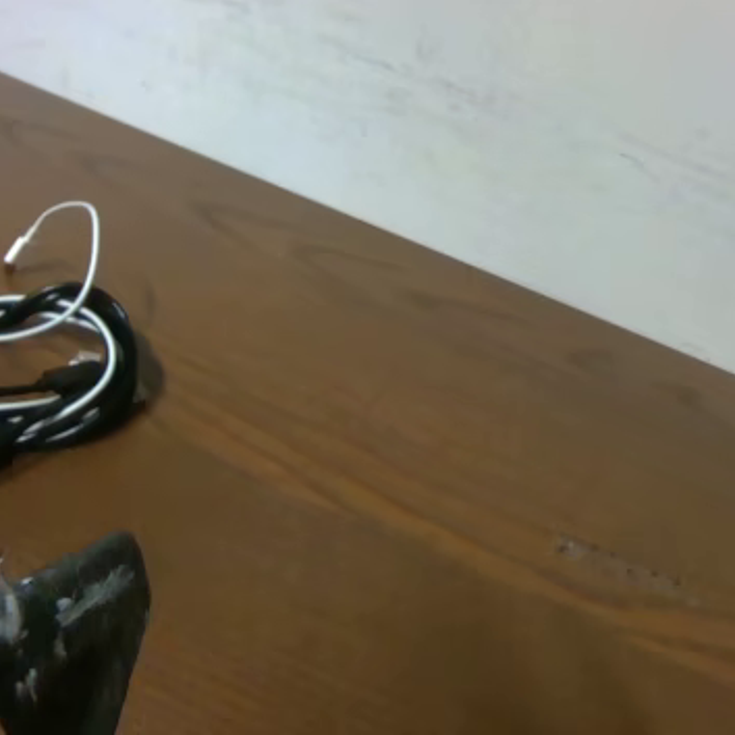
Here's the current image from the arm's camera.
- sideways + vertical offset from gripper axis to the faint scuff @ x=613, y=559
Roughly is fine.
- right: 3 in / down: 7 in
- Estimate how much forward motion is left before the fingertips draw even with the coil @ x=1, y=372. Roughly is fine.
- 9 in
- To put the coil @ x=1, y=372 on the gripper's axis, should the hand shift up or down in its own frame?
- down
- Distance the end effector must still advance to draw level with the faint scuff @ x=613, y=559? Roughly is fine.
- 8 in
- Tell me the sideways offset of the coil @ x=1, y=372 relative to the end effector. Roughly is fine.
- left: 9 in
